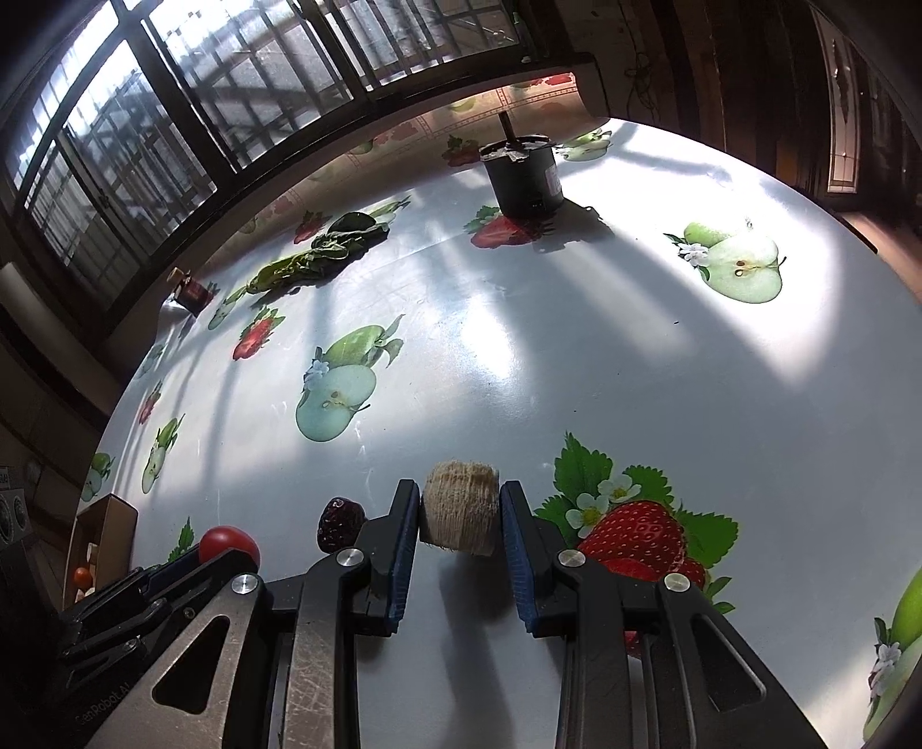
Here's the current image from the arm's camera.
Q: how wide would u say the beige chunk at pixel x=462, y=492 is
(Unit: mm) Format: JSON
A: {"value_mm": 24}
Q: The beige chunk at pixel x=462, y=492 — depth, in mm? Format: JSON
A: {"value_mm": 109}
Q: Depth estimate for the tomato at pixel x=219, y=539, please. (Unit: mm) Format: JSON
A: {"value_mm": 127}
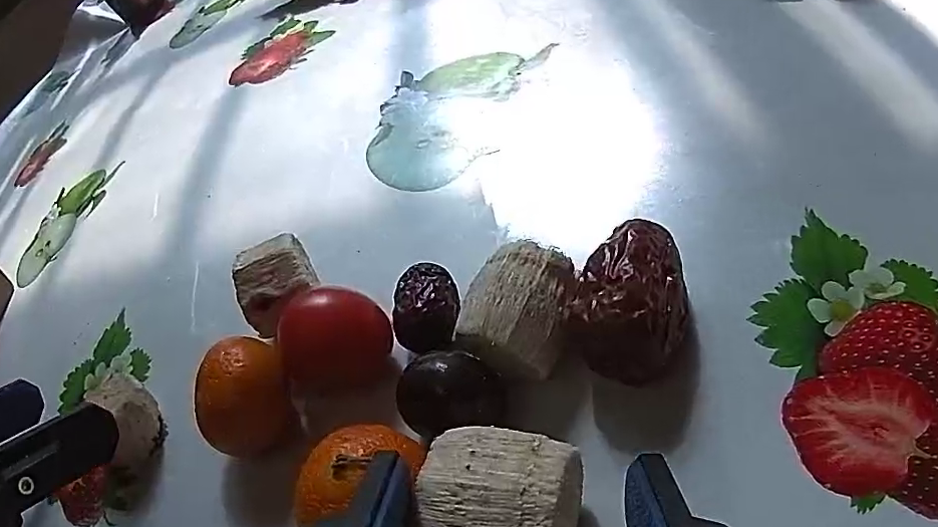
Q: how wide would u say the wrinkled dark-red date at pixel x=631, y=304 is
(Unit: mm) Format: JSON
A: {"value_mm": 29}
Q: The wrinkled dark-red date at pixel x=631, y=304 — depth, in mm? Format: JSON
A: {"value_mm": 138}
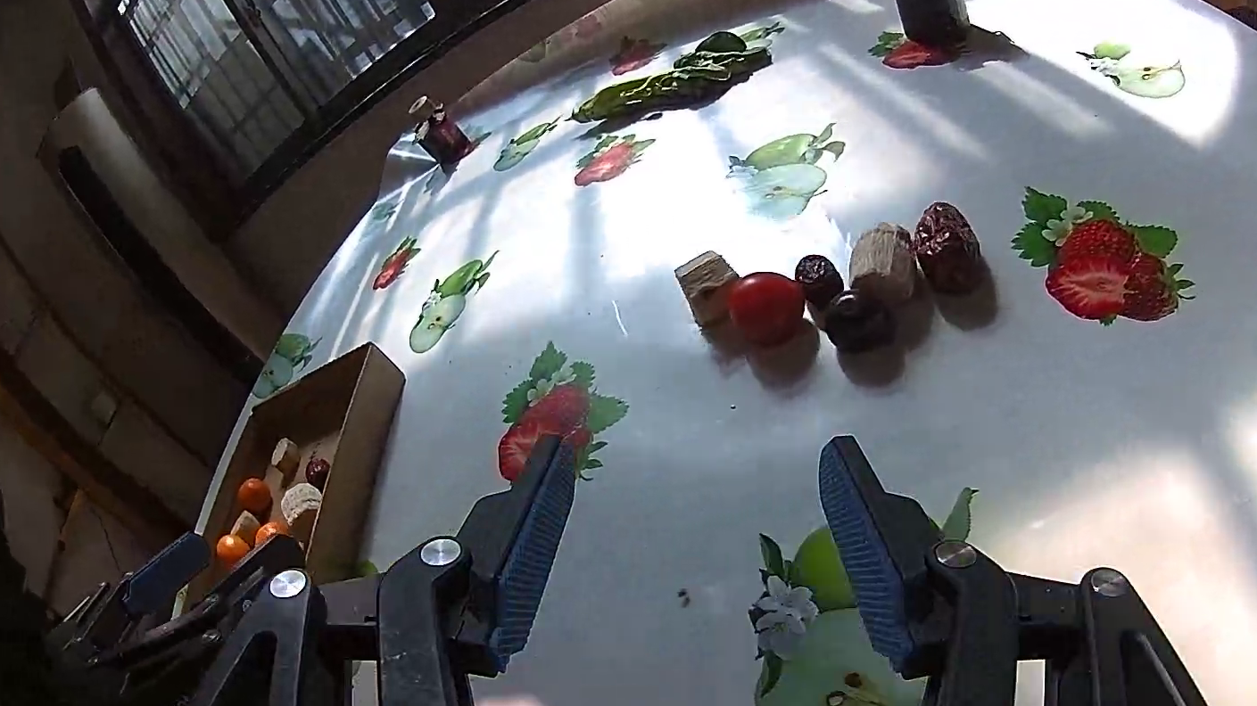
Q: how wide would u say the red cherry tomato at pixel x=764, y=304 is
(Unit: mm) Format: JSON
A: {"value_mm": 31}
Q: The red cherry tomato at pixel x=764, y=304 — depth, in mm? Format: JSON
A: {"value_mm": 222}
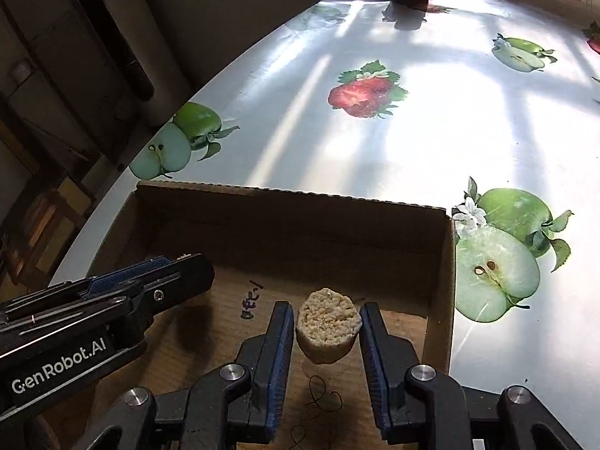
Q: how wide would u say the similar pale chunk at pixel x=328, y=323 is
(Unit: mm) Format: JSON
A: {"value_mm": 22}
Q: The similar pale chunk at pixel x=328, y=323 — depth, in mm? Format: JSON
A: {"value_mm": 112}
